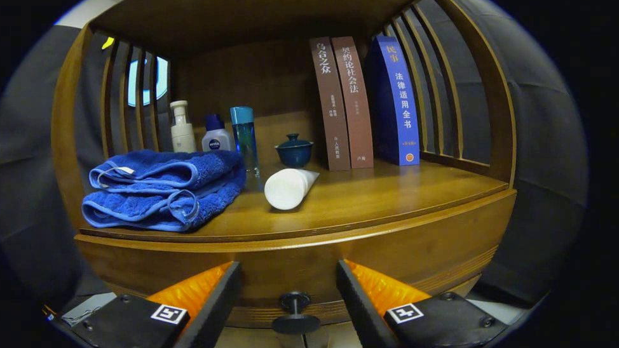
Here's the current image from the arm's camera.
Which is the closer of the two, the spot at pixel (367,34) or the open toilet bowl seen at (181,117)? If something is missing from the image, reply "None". None
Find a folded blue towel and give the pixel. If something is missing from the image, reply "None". (164,189)
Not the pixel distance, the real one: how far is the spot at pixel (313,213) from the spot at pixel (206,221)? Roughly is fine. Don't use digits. one hundred two millimetres
